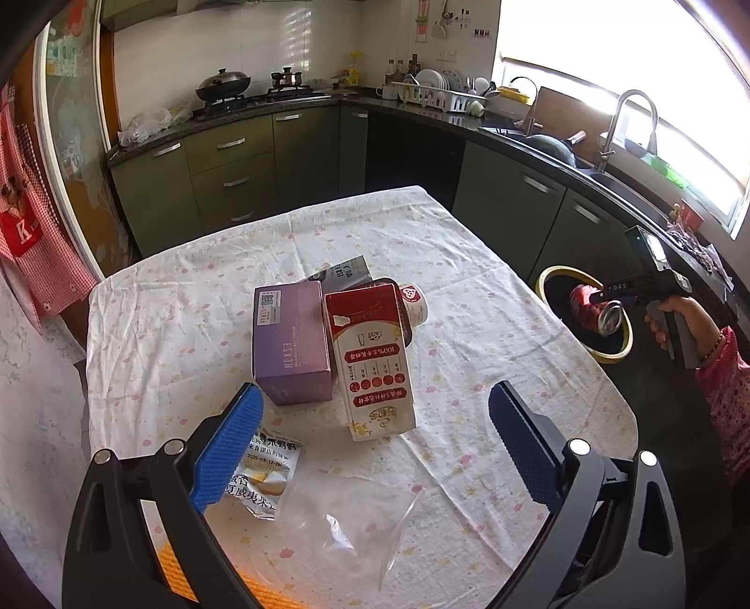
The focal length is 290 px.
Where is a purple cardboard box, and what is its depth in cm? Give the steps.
Location: (290, 343)
Edge pixels: (252, 349), (327, 339)
Size in pixels = sqrt((327 - 252)^2 + (349 - 339)^2) = 76 px
True size: about 5.4 cm
Distance from the camera = focal length * true size / size in pixels = 290 * 5.4 / 76 = 20.6 cm
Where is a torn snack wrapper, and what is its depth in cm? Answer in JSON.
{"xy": [266, 466], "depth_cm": 18.3}
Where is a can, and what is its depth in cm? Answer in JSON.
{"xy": [603, 318], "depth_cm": 38.6}
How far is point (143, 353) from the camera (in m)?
0.259
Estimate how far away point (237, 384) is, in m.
0.251
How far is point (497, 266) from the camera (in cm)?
40.0
